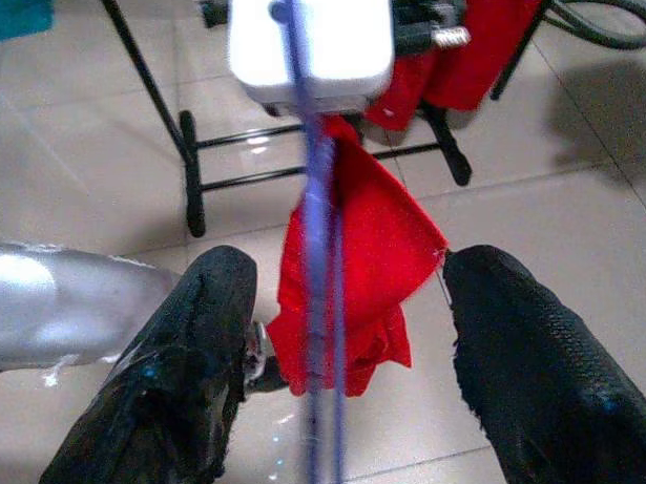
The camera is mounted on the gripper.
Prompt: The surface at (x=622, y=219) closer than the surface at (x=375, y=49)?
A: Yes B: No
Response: B

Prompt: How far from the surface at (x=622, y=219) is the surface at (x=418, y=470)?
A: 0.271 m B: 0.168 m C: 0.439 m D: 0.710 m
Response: D

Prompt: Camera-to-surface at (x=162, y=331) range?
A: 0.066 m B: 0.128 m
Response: A

